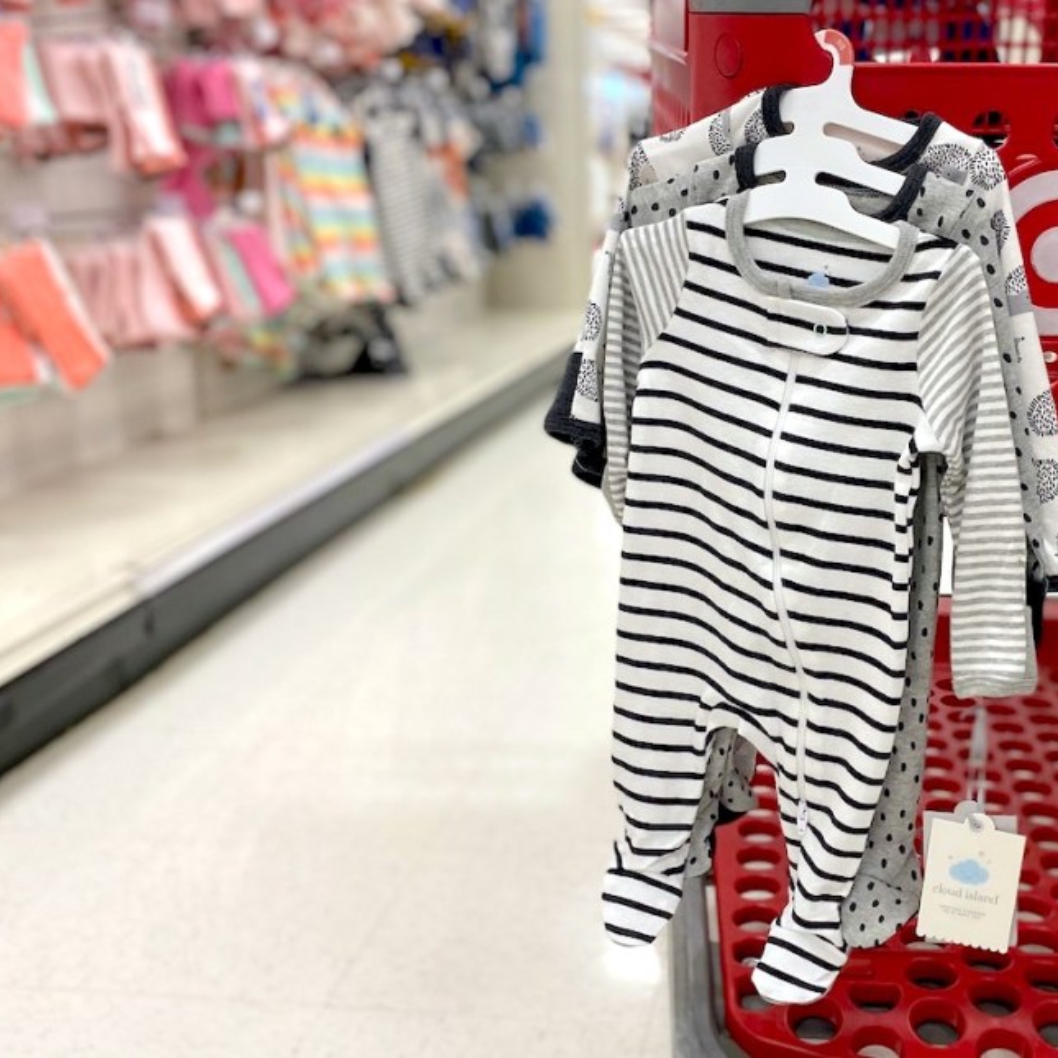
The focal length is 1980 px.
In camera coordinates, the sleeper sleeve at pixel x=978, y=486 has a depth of 1.21 m.
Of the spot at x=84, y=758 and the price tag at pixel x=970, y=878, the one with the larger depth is the spot at x=84, y=758.
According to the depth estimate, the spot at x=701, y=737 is 1.30 m from the camera.
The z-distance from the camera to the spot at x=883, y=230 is 1.19 m.
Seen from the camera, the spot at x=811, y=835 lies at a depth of 1.27 m.
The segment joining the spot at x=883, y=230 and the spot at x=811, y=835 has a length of 0.39 m.
